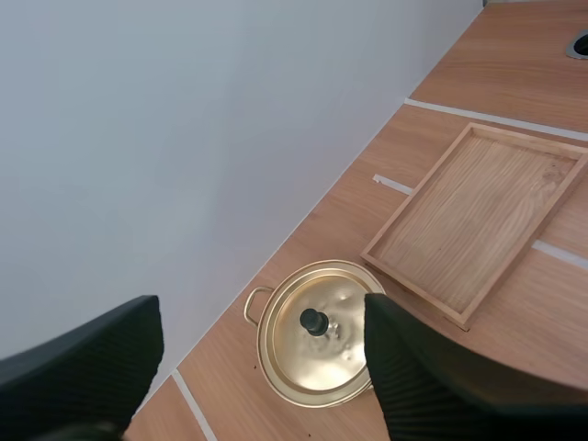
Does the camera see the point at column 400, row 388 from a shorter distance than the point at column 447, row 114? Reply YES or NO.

YES

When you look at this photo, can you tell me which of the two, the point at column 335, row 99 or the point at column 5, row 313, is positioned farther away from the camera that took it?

the point at column 335, row 99

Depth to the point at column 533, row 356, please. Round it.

about 36 centimeters

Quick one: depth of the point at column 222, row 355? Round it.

about 54 centimeters

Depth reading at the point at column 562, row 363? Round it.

about 34 centimeters

